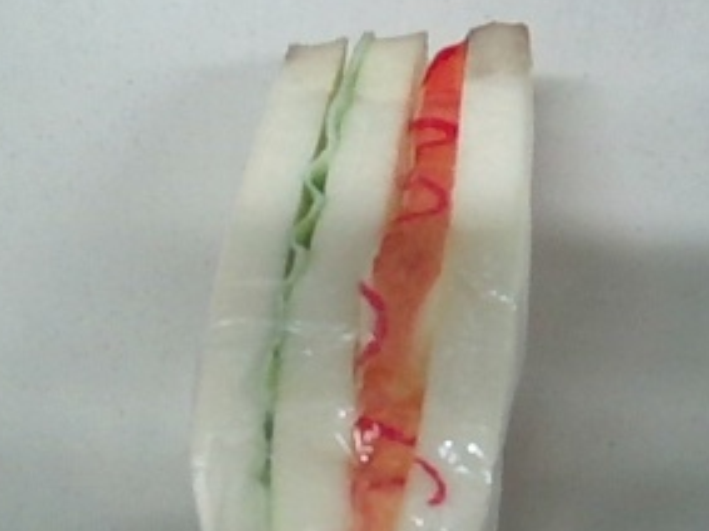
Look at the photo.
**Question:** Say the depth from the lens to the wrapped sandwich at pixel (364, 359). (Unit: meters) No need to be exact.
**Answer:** Approx. 0.14 meters

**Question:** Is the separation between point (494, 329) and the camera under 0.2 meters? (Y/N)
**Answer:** Y

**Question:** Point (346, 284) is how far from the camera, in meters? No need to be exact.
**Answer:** Approx. 0.15 meters

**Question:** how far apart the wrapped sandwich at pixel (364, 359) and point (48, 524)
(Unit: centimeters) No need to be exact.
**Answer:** Approx. 14 centimeters

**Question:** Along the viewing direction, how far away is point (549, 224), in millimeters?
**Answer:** Approx. 221 millimeters

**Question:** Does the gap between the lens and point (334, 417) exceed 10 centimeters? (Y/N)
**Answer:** Y

